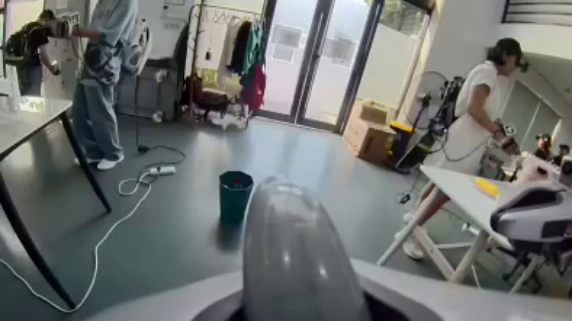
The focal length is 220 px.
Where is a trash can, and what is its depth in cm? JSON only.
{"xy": [233, 204], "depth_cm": 127.8}
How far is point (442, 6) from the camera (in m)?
2.610
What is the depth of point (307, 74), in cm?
319.9
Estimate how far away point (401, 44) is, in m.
3.150
